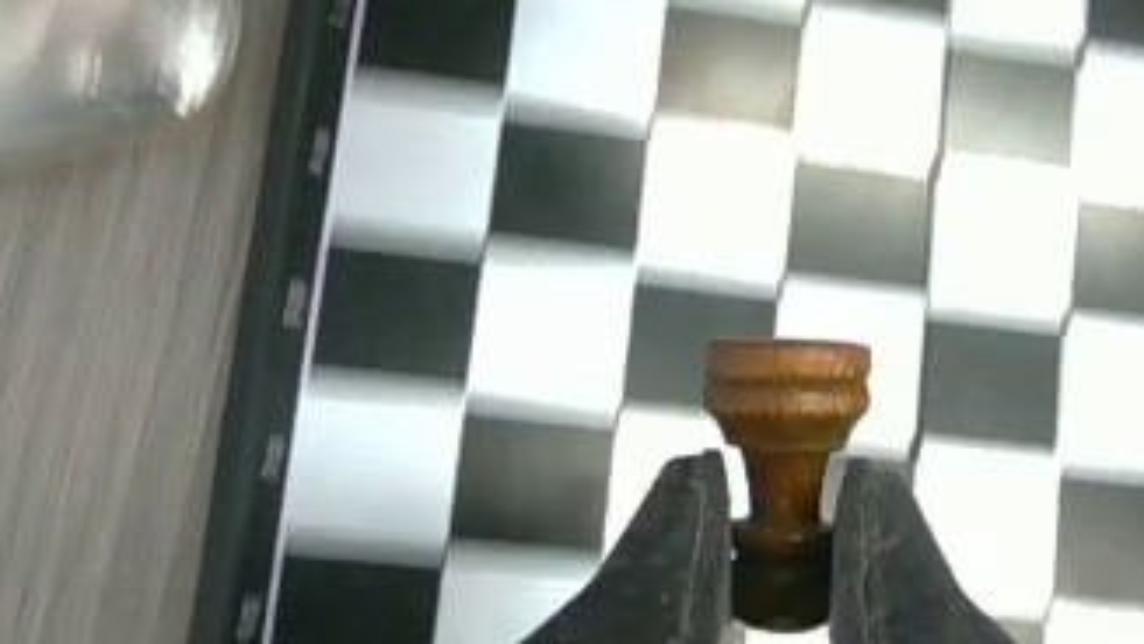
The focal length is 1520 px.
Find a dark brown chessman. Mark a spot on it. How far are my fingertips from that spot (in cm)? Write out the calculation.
Where the fingertips would meet: pixel (768, 500), depth ≈ 14.9 cm
Dark brown chessman: pixel (785, 386), depth ≈ 13.8 cm
Forward = object depth − fingertip depth = 13.8 − 14.9 = -1.1 cm
Right of the fingertips ≈ 0.2 cm
Down from the fingertips ≈ -1.2 cm
Straight-line distance = √(forward² + right² + down²) = √((-1.1)² + 0.2² + (-1.2)²) = 1.6 cm
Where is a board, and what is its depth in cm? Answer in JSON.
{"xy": [918, 43], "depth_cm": 34.3}
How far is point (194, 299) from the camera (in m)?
0.32
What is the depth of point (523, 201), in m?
0.32
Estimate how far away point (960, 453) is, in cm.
32.9
